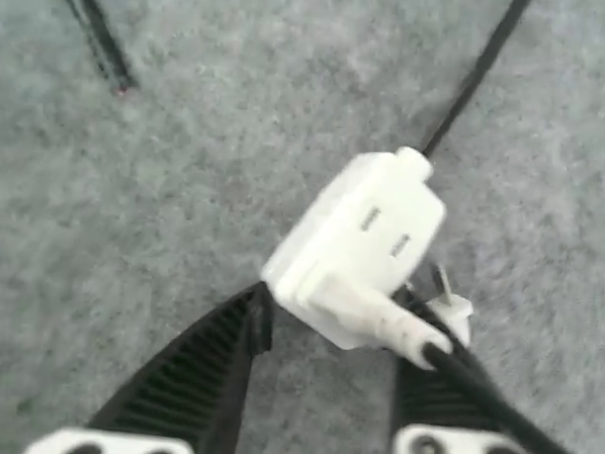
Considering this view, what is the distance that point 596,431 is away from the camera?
18.2 cm

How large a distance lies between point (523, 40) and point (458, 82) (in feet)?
0.097

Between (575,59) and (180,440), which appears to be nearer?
(180,440)

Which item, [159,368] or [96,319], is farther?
[96,319]

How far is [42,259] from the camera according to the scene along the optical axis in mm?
109

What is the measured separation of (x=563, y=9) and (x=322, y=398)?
0.152 m

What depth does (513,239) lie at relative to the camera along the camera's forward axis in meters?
0.155

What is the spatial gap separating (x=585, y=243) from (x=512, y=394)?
63 millimetres

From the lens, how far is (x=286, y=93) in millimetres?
122

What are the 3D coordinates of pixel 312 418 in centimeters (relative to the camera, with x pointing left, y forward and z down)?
(-0.3, 13.8, 5.9)

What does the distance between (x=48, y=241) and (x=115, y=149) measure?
0.088 feet

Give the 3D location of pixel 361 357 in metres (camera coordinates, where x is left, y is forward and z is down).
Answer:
(-0.019, 0.141, 0.041)

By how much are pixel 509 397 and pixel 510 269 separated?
1.91 inches

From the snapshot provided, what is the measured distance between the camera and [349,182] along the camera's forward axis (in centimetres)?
12.0

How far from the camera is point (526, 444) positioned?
0.071 metres

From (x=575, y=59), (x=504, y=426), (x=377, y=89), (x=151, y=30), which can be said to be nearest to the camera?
(x=504, y=426)

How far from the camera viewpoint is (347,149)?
130 millimetres

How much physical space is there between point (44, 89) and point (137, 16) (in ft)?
0.090

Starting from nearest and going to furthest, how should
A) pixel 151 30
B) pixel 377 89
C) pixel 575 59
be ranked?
pixel 151 30, pixel 377 89, pixel 575 59

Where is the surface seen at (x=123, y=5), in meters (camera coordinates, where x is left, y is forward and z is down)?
(0.042, 0.107, -0.052)

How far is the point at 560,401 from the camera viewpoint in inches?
6.78

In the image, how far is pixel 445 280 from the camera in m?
0.147

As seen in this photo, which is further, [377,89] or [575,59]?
[575,59]
